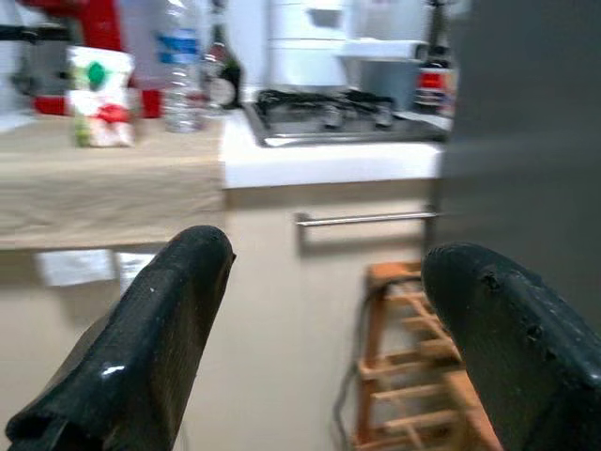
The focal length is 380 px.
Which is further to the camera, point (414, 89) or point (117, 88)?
point (414, 89)

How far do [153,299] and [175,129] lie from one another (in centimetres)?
57.8

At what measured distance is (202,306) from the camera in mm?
83

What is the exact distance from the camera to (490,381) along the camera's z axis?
77 millimetres

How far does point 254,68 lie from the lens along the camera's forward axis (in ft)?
2.60

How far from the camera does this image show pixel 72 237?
17.48 inches

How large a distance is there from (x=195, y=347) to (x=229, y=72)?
0.78 metres

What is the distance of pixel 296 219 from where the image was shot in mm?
514

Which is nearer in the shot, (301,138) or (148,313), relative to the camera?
(148,313)

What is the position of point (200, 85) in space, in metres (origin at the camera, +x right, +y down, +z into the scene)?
(-0.156, -0.224, 0.611)

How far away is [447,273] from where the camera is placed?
0.303 feet

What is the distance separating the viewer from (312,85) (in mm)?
824

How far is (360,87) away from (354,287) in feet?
1.59

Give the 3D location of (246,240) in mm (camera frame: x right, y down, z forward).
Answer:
(-68, 23, 518)

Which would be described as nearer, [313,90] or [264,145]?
[264,145]

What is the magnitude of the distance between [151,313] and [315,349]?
1.925 ft

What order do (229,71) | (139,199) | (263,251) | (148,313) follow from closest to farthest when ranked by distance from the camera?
(148,313)
(139,199)
(263,251)
(229,71)

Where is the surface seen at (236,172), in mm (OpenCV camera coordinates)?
(-75, -64, 470)

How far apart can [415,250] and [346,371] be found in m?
0.25

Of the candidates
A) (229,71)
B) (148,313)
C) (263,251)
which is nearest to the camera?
(148,313)

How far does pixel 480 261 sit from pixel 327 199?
1.422 feet

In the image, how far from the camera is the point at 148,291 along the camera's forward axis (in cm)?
6.6

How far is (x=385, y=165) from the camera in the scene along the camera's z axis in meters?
0.50
